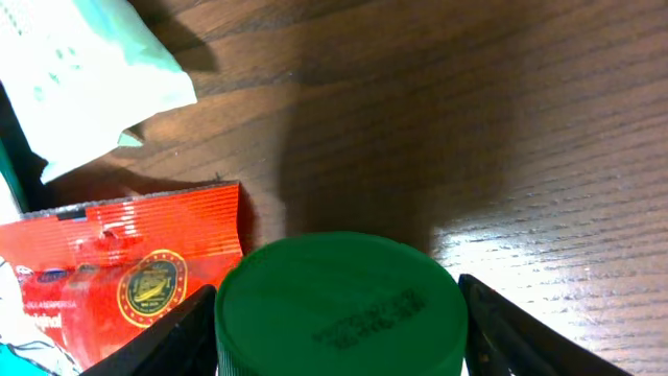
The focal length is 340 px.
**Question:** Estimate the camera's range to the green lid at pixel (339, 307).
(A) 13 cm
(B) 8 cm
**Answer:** B

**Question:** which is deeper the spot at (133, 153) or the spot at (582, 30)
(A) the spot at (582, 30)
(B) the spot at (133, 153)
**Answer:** B

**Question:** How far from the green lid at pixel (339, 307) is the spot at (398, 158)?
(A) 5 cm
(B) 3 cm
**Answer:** A

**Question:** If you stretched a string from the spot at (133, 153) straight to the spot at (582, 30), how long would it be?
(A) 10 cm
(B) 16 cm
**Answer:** B

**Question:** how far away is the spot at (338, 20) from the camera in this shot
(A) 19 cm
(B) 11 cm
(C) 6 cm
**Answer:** B

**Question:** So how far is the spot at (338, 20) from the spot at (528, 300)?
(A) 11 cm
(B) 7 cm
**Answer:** A

